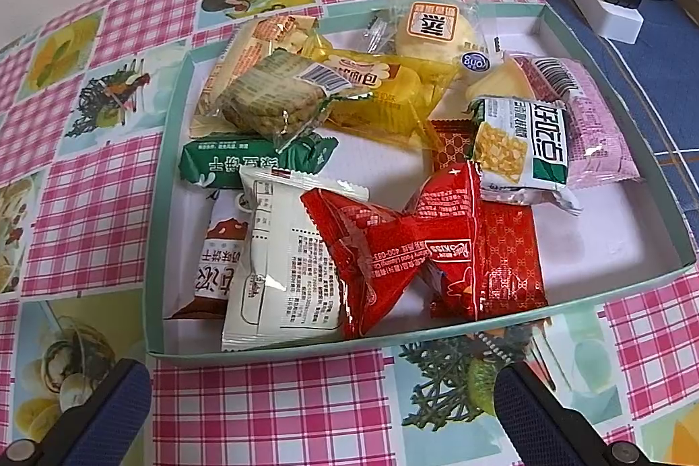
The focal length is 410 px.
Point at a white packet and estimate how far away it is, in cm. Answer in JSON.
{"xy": [287, 288], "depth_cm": 17.5}
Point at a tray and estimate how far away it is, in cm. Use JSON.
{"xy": [627, 245], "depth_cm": 19.1}
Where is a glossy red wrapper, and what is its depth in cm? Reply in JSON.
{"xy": [474, 251], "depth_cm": 16.9}
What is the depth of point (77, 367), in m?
0.215
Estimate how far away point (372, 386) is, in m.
0.189
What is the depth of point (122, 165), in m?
0.282
